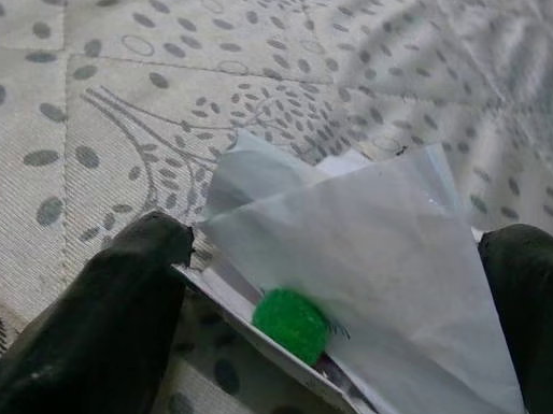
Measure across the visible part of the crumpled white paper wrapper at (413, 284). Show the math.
Physical size: about 7.3 cm
Endpoints: (237, 133), (514, 370)
Size in the image = sqrt((514 - 237)^2 + (370 - 133)^2) = 365 px
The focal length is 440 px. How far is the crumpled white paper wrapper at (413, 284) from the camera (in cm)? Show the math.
Depth = focal length * physical size / size in the image = 440 * 7.3 / 365 = 8.8 cm
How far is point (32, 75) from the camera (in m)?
0.116
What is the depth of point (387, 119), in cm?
15.7
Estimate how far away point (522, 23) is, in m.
0.258
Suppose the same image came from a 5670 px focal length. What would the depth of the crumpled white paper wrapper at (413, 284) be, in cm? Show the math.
Depth = focal length * physical size / size in the image = 5670 * 7.3 / 365 = 113.4 cm
